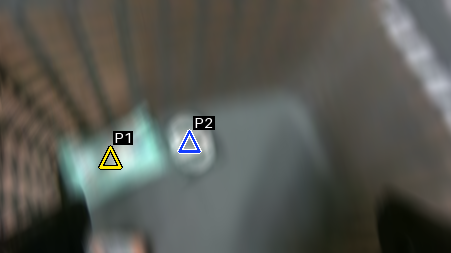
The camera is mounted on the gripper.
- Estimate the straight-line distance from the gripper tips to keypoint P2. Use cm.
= 29.9
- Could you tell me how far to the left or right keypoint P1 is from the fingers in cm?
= left by 14.2
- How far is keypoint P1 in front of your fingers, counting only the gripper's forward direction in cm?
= 22.1
